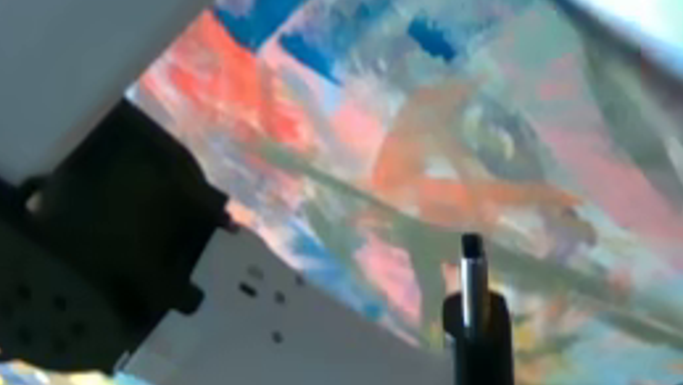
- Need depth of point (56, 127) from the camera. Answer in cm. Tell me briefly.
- Roughly 28.9 cm.
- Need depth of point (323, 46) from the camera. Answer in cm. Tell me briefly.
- Roughly 101.6 cm.
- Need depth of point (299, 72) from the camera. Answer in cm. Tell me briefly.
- Roughly 106.0 cm.
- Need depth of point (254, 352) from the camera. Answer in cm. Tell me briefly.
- Roughly 35.6 cm.
